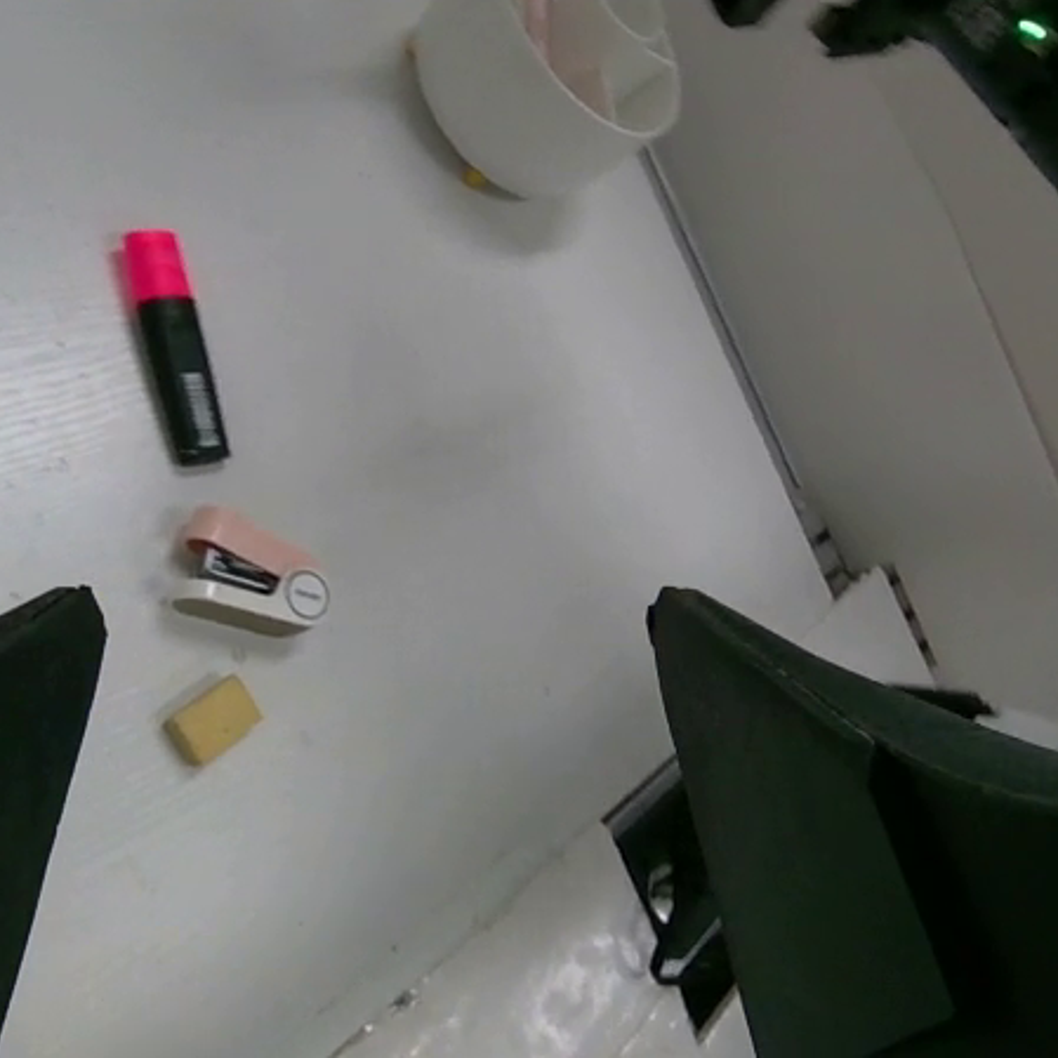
Q1. Is the eraser near <225, 715> small enough across to fit a 4 centimeters opening? (yes/no)
A1. Yes

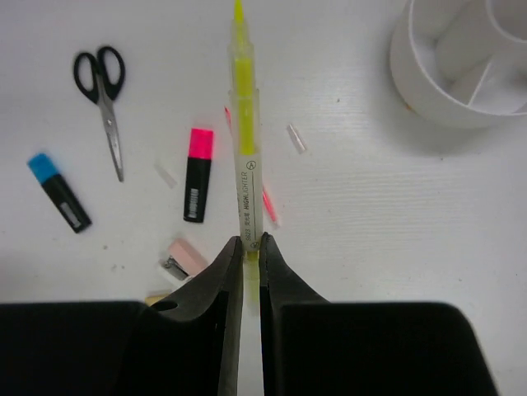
Q2. Is the pink-and-black highlighter near <202, 138> small enough across to fit a 4 centimeters opening? (yes/no)
A2. Yes

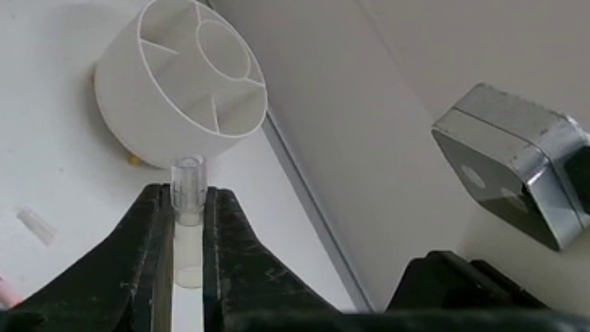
Q3. Is the white container near <179, 81> small enough across to fit a 30 centimeters opening? (yes/no)
A3. Yes

